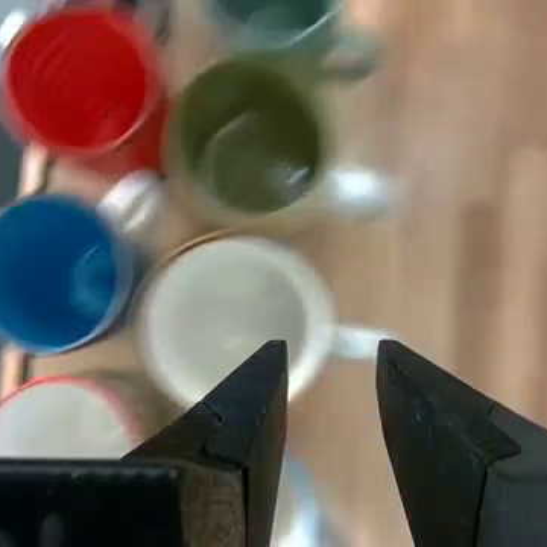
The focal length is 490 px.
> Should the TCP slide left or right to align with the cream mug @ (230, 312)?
left
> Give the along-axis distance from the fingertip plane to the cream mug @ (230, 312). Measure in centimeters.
20 centimeters
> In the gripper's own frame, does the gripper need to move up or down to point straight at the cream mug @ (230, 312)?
down
